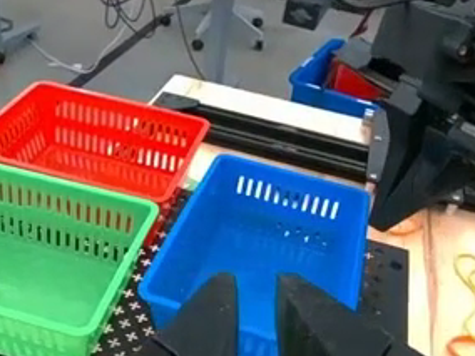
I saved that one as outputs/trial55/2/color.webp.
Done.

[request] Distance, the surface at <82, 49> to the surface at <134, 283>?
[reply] 2.78 meters
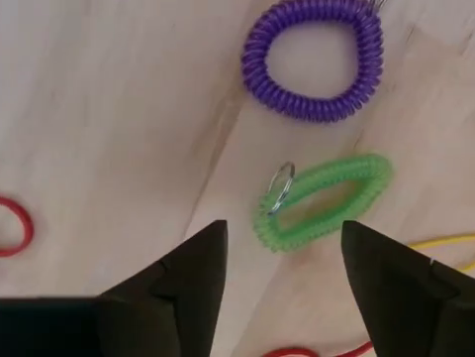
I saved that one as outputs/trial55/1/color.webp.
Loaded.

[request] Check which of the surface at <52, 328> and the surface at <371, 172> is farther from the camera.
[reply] the surface at <371, 172>
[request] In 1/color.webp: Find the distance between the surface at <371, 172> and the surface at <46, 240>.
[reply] 0.14 meters
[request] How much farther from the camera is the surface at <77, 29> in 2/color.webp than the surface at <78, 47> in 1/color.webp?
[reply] 2.99 meters
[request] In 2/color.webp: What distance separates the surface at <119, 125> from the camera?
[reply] 0.45 meters
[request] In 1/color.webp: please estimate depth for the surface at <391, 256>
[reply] 0.07 meters
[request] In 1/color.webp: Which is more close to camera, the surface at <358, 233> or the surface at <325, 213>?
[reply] the surface at <358, 233>
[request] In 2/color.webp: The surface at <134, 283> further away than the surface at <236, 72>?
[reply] no
